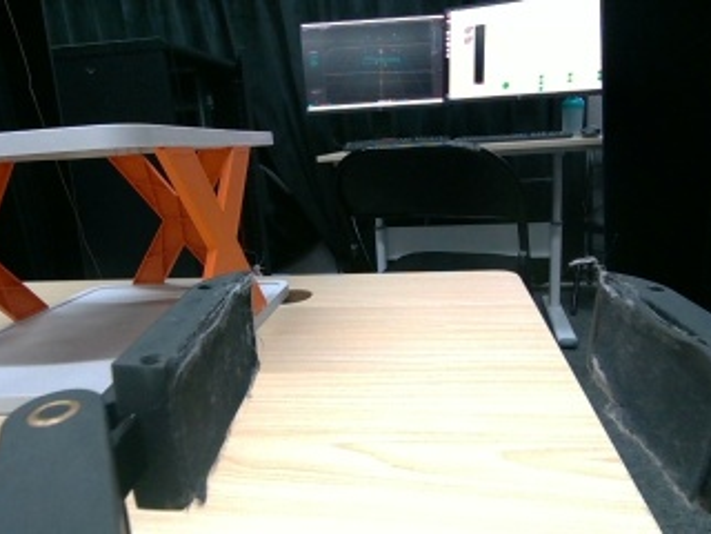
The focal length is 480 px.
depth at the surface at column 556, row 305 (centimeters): 200
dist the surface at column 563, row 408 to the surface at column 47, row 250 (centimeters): 173
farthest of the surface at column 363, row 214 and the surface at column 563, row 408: surface at column 363, row 214
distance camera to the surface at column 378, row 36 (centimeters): 192
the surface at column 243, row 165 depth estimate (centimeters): 42
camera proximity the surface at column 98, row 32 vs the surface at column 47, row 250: surface at column 47, row 250
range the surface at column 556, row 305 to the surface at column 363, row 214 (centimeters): 118
